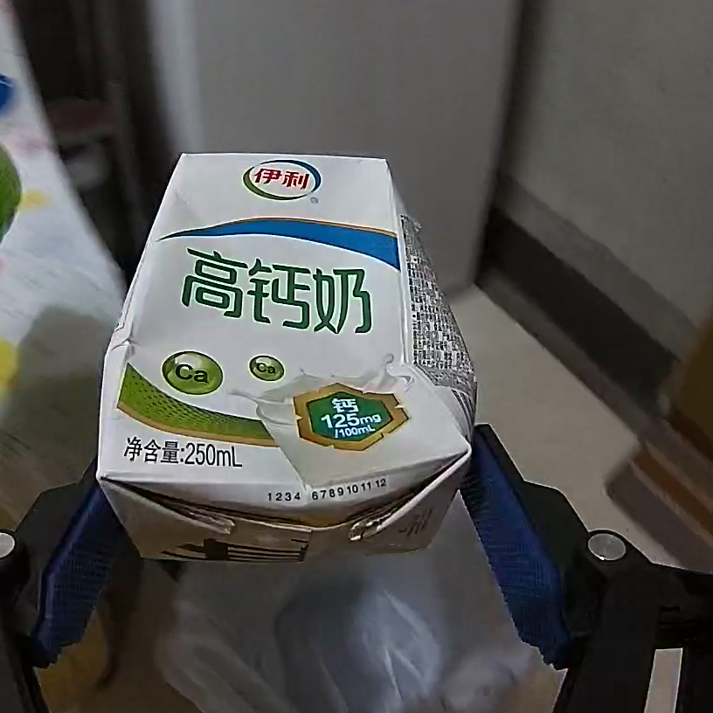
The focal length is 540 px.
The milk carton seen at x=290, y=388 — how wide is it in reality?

7.5 cm

